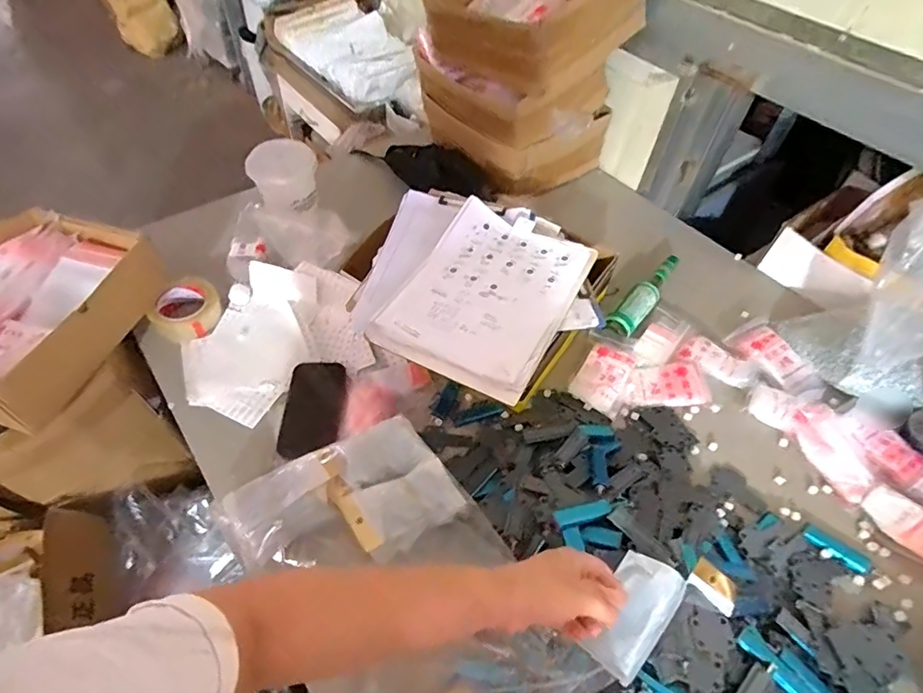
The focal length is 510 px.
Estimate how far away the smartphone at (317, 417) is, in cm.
75.3
